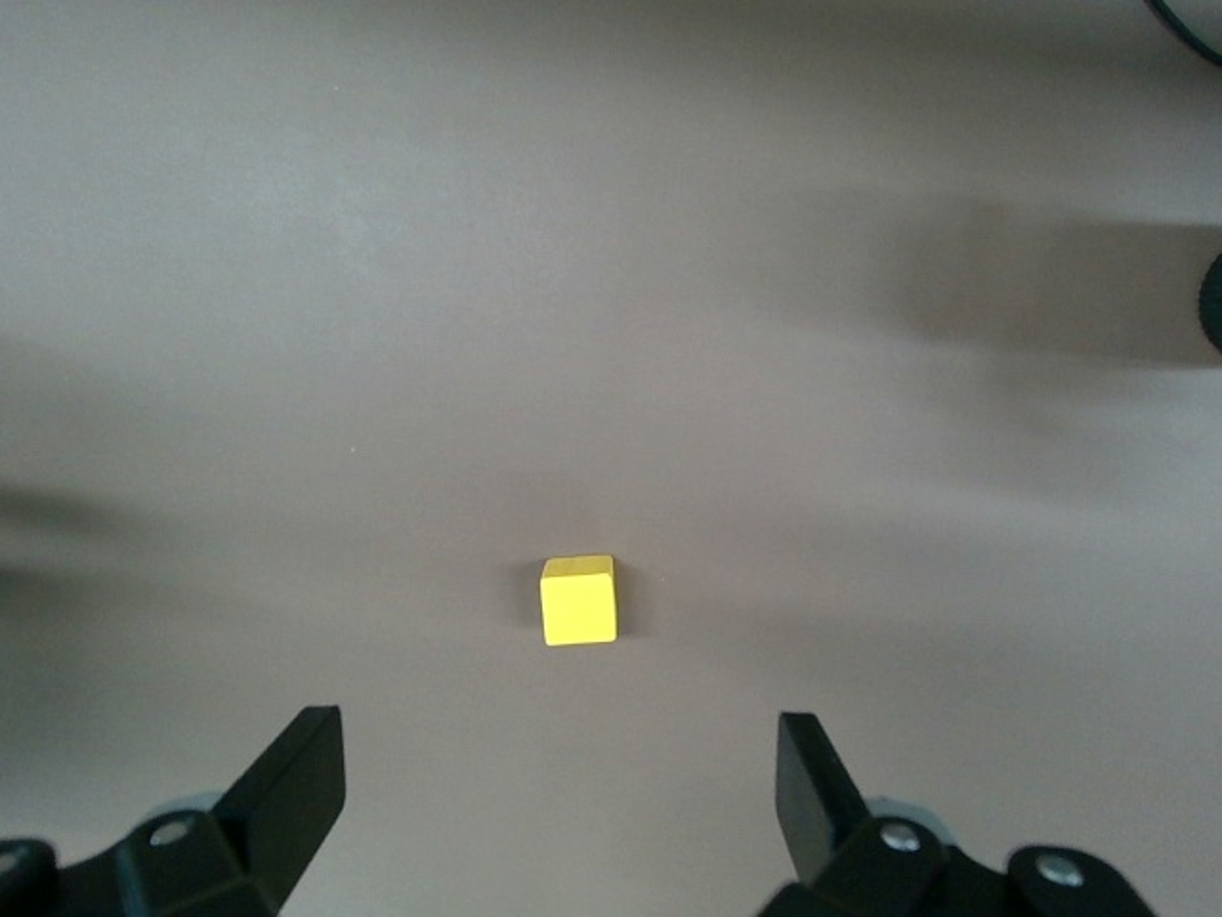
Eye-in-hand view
To grasp the yellow block, what opening width is needed, in m?
Answer: My estimate is 0.050 m.
